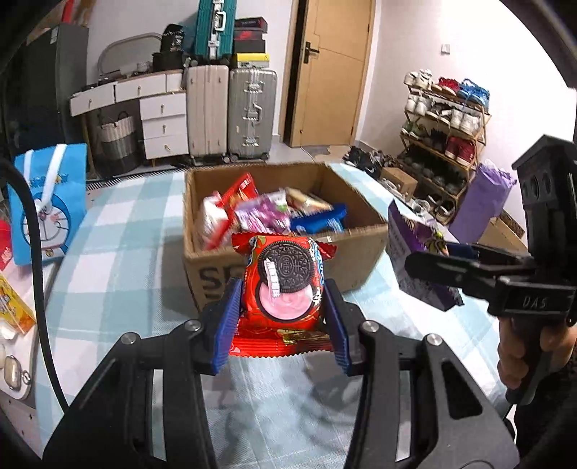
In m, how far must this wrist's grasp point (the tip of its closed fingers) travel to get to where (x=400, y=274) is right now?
0.156

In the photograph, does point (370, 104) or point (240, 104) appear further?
point (370, 104)

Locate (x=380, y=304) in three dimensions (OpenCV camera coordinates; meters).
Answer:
(0.161, 0.125, 0.323)

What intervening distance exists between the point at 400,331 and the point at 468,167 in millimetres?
1842

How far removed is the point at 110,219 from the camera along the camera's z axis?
0.424m

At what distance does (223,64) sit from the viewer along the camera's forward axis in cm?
165.8

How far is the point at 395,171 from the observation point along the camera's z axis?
1.944m

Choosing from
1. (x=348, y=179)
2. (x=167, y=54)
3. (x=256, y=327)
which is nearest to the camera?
(x=256, y=327)

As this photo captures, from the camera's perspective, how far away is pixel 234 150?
2.121 metres

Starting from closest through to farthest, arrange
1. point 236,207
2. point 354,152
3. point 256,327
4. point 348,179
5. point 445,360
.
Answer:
point 445,360, point 256,327, point 236,207, point 348,179, point 354,152

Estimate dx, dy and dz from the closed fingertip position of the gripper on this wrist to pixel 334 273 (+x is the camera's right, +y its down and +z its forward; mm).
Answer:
(70, 26, 155)

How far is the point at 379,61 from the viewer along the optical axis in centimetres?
236.9

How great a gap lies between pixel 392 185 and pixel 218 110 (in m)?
1.761

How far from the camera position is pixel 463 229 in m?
1.410

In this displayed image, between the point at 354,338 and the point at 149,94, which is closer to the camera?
the point at 354,338

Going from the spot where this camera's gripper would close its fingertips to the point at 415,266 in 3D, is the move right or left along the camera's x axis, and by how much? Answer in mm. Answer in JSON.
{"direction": "right", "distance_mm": 130}

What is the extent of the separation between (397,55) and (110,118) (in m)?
3.597

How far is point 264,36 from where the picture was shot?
6.817ft

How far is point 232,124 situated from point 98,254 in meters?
1.930

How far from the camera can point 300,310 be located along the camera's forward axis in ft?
0.326

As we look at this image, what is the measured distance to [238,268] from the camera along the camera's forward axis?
22.2cm

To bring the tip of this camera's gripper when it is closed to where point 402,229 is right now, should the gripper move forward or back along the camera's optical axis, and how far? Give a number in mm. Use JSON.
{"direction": "forward", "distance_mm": 81}

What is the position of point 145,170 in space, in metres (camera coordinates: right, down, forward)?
(-1.372, -0.578, 1.891)

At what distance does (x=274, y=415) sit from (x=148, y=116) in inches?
88.70

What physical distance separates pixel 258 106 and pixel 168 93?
88.3 cm

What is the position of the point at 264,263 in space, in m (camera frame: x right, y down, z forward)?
(-0.008, 0.018, 0.108)

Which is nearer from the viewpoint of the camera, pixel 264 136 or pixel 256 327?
pixel 256 327
